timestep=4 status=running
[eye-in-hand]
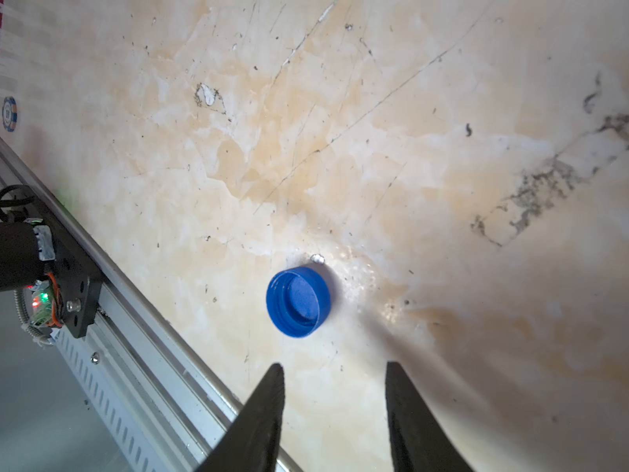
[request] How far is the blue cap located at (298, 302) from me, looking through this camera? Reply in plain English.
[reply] Estimated at 142 mm.
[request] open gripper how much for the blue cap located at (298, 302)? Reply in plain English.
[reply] Probably around 35 mm.
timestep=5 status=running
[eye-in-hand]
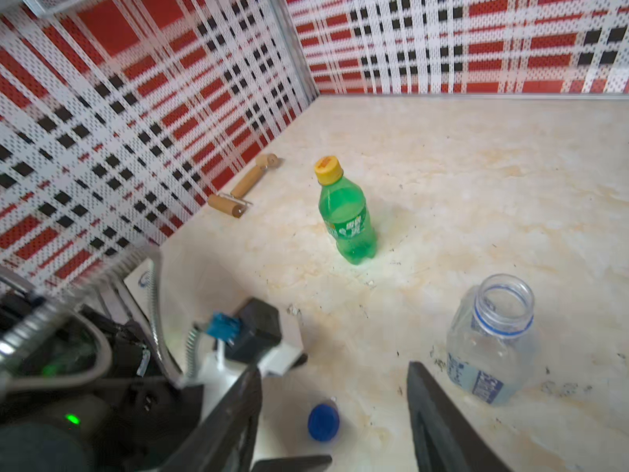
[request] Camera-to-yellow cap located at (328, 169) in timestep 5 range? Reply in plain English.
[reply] Its depth is about 299 mm.
